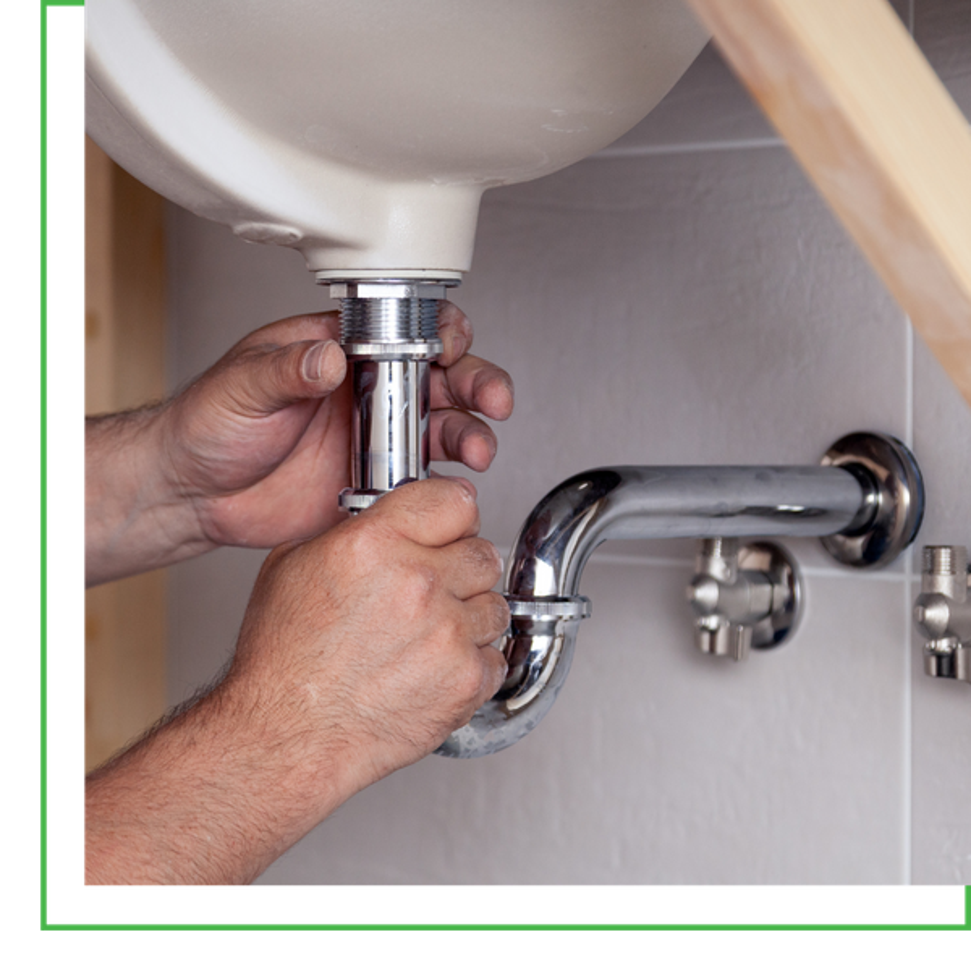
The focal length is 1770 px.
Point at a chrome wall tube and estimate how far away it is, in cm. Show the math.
Location: (677, 510)
Endpoints: (439, 753), (900, 447)
Span in pixels = √((900 - 439)² + (753 - 447)²) = 553 px
True span ≈ 25.0 cm
Depth = focal length · true span / span in pixels = 1770 · 25.0 / 553 = 80.0 cm
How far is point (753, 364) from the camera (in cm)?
93.1
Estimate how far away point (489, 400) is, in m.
0.846
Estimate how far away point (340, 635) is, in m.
0.707
